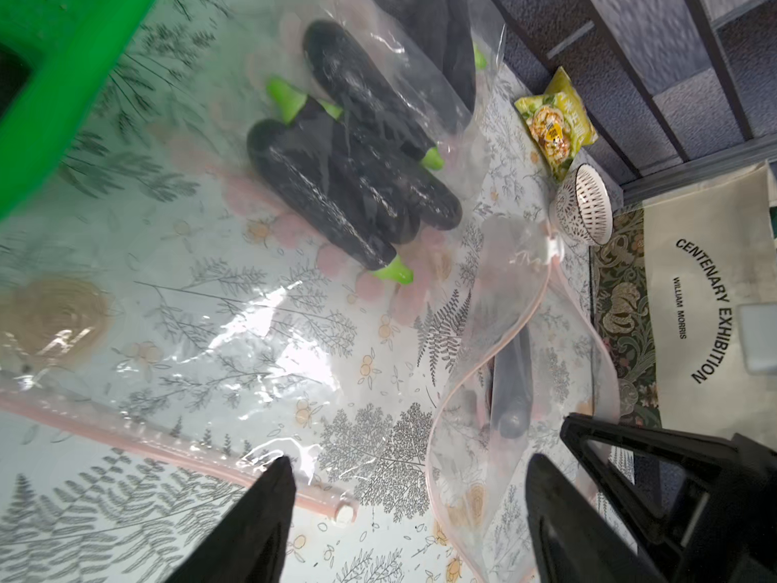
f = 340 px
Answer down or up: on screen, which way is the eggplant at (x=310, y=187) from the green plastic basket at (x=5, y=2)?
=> down
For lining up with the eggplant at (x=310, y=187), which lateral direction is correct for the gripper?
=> left
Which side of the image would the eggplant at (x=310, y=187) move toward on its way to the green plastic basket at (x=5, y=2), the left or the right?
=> left
